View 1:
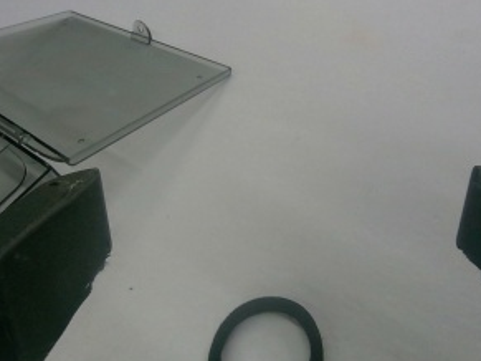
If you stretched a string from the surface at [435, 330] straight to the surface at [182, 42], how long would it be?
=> 0.244 meters.
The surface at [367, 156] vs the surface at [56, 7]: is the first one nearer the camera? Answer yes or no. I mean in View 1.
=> Yes.
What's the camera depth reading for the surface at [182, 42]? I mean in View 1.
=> 0.273 meters.
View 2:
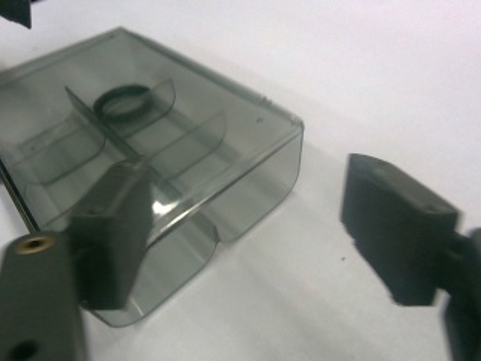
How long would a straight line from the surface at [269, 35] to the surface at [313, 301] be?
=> 0.260 meters.
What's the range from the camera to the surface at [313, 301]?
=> 0.147 meters.
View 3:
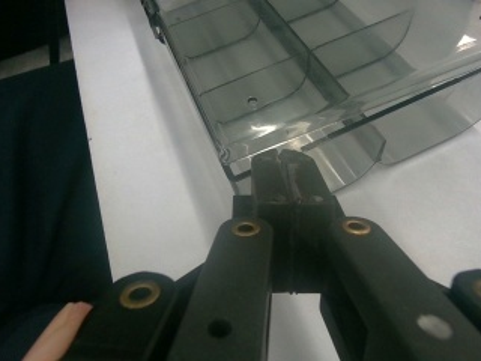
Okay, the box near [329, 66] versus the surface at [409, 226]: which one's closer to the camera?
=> The surface at [409, 226].
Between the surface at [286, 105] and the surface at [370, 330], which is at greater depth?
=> The surface at [286, 105].
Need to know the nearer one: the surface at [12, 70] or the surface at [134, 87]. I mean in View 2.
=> The surface at [12, 70].
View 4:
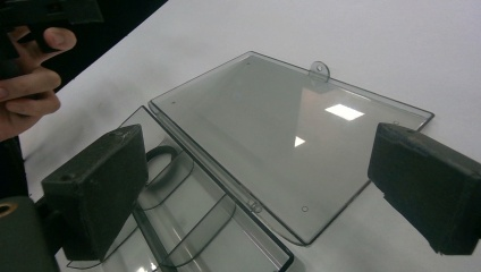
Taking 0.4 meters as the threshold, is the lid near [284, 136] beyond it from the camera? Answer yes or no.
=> No.
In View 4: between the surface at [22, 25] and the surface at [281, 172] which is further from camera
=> The surface at [22, 25].
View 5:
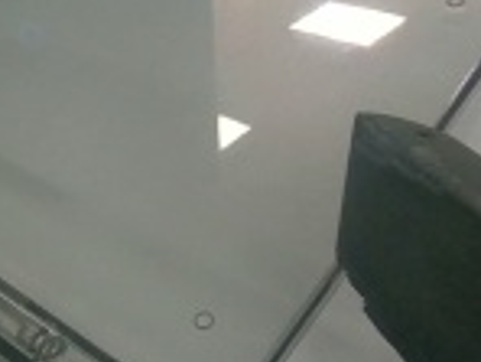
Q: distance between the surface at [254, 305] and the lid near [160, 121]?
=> 0.053 meters.
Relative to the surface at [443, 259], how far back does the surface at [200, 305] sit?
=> 0.069 meters.
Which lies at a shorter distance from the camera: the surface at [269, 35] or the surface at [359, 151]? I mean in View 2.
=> The surface at [359, 151].
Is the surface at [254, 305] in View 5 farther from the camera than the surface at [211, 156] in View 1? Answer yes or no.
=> No.
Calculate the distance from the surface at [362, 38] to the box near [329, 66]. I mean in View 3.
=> 0.031 meters.
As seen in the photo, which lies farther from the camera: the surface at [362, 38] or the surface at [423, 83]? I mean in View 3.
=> The surface at [362, 38].
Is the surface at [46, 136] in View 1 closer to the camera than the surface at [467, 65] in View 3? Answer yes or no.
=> No.
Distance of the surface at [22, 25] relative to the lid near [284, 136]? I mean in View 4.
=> 0.264 meters.
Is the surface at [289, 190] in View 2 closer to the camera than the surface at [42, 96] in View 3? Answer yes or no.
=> Yes.
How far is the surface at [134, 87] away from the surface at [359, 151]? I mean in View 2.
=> 0.177 meters.
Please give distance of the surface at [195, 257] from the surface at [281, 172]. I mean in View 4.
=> 0.082 meters.
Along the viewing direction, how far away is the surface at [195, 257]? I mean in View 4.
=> 0.166 meters.
